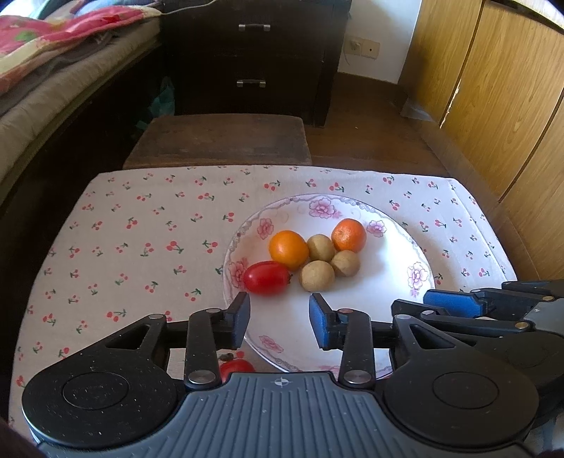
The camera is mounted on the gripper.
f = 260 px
**Figure out whether the surface at <472, 410> or the surface at <214, 291> is nearer the camera.
A. the surface at <214, 291>
B. the surface at <472, 410>**
B.

**Is the surface at <406, 350> farther from the camera than the surface at <258, 106>, or is it the other way around?
A. the surface at <406, 350>
B. the surface at <258, 106>**
B.

**Looking at this photo, what's the depth of the surface at <279, 205>?
A. 23.9 inches
B. 15.5 inches
C. 6.5 inches
D. 10.1 inches**
D.

**How much distance separates the camera from the surface at <143, 248>?
A. 20.5 inches
B. 4.5 inches
C. 9.6 inches**
C.

**Distance of the surface at <279, 205> relative to the surface at <143, 248>?
A. 5.7 inches
B. 12.2 inches**
A.

**Between the surface at <110, 359> and the surface at <472, 410>, how far is it?
A. 3.8 inches
B. 7.0 inches**
A.

**The surface at <110, 359> is how far from the camera?
A. 2.4 inches
B. 3.8 inches**
A.

